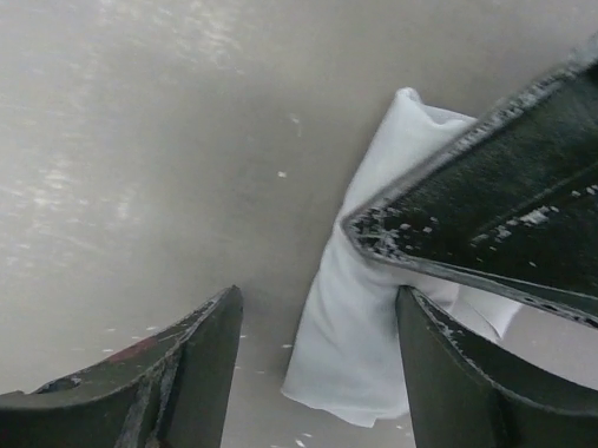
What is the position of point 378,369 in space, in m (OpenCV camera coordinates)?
(0.026, 0.049, 0.152)

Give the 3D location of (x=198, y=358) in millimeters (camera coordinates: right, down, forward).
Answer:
(-21, 29, 100)

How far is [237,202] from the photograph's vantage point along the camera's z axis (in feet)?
0.478

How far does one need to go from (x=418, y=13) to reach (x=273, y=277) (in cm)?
9.5

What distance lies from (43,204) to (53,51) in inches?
1.64

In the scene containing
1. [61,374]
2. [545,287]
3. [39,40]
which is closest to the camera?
[545,287]

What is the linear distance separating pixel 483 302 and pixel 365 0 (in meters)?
0.111

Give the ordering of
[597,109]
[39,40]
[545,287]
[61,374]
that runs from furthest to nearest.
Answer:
[61,374] > [39,40] > [545,287] > [597,109]

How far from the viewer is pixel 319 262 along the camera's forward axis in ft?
0.513

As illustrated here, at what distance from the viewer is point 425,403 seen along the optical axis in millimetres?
107

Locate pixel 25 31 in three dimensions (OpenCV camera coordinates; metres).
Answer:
(-0.070, -0.049, 0.123)

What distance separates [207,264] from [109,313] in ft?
0.110

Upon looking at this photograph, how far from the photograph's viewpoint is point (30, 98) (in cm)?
12.8

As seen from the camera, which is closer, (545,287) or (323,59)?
(545,287)

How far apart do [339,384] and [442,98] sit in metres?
0.102

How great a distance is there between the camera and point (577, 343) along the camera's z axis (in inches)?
7.49

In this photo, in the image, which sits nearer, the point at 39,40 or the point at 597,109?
the point at 597,109

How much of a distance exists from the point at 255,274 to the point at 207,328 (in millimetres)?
47

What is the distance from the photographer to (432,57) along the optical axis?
0.145 metres

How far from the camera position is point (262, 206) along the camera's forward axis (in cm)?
14.8

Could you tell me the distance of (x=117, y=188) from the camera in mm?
138

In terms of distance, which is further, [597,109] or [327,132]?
[327,132]

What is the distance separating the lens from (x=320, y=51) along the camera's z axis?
13.8 centimetres
